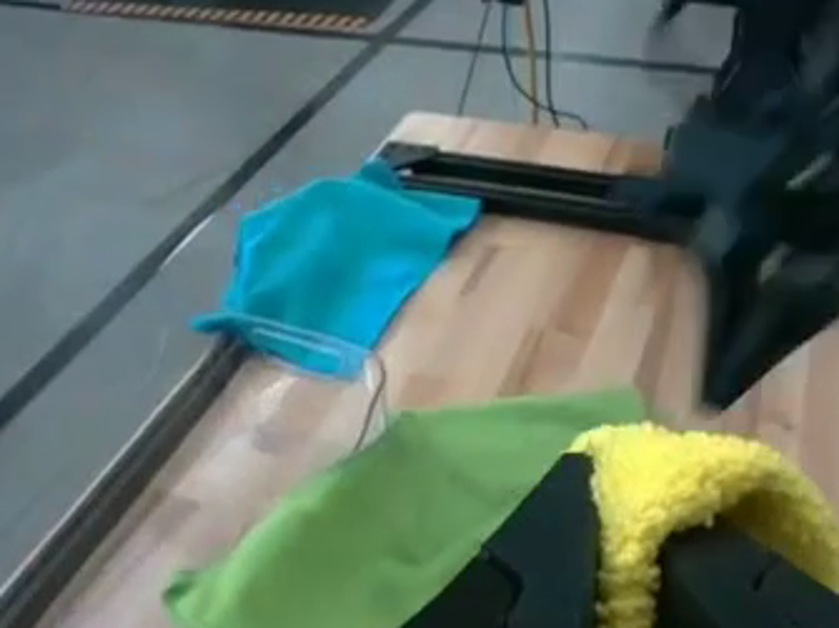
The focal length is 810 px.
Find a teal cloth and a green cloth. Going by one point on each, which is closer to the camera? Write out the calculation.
Teal cloth: at (346, 243), depth ≈ 75.3 cm
Green cloth: at (379, 529), depth ≈ 51.9 cm
Compare the depths: 51.9 < 75.3
Closer to the camera: green cloth
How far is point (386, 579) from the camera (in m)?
0.505
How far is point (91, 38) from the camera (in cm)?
333.5
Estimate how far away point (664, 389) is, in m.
0.640
